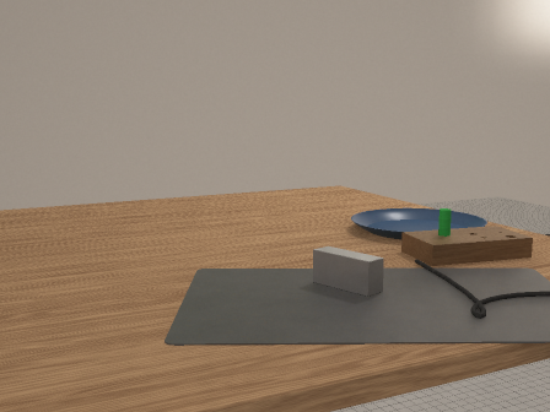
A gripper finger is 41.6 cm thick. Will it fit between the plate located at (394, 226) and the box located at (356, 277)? Nope.
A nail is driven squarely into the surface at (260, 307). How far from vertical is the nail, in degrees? 0 degrees.
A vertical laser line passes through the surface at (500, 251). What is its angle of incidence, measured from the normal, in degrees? 90 degrees.
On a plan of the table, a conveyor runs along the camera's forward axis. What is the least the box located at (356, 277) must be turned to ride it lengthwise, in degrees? 43 degrees.
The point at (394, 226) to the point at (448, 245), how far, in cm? 27.6 cm.
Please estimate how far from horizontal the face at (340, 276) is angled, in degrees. 90 degrees.
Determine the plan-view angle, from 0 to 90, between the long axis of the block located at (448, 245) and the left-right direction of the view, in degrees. 17 degrees.
